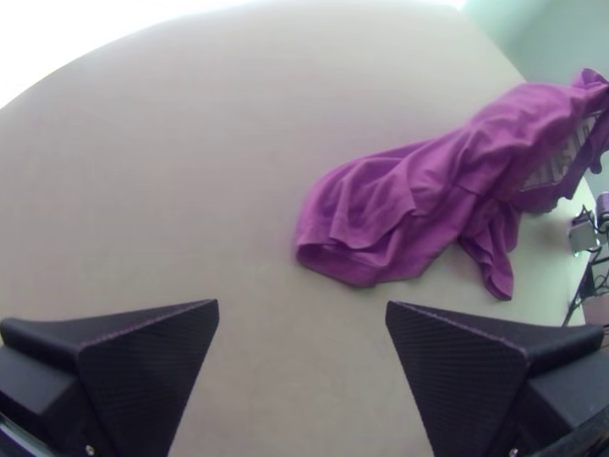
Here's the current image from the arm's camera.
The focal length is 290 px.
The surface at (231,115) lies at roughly 12.0 inches from the camera.
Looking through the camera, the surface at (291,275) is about 10.6 inches away.
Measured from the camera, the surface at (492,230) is 12.8 inches away.
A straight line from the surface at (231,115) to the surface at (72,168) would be 7.7 inches long.
